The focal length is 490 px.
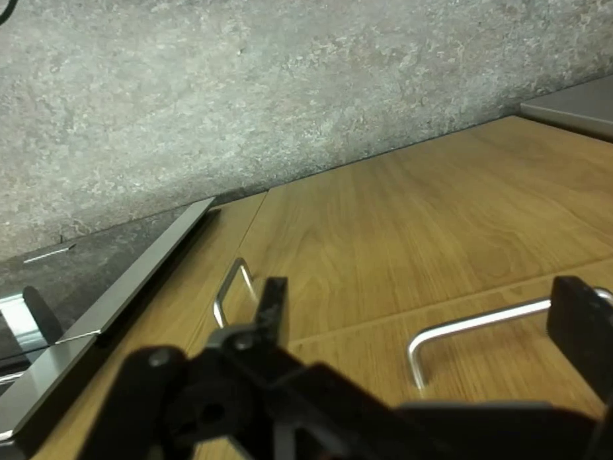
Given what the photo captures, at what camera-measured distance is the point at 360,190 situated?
68.2 cm

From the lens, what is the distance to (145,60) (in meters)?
0.927

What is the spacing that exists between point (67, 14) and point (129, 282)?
64.3 centimetres

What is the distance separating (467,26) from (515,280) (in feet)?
2.321

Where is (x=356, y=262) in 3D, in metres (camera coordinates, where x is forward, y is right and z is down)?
(0.441, 0.045, 0.030)

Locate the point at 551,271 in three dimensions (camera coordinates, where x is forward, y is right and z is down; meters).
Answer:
(0.325, 0.166, 0.028)

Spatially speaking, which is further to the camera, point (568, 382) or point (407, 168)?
point (407, 168)

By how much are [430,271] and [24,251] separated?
3.181ft

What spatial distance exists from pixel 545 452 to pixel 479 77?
3.074 feet

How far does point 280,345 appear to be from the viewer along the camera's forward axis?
0.406 ft

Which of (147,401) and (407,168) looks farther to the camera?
(407,168)

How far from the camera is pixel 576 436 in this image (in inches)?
3.39

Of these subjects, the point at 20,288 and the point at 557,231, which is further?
the point at 20,288

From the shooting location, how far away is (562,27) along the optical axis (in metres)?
0.878

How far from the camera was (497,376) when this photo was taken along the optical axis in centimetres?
24.4

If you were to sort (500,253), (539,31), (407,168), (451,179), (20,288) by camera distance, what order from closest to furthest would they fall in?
(500,253)
(20,288)
(451,179)
(407,168)
(539,31)

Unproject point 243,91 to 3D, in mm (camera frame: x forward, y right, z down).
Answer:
(937, -120, -266)

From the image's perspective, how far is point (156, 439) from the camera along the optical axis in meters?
0.086

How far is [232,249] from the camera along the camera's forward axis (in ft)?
1.956

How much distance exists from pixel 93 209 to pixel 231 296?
2.278ft

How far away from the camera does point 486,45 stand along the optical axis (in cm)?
89.4

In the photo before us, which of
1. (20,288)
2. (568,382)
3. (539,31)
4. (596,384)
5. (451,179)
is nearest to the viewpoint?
(596,384)

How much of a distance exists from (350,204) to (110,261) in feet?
1.059
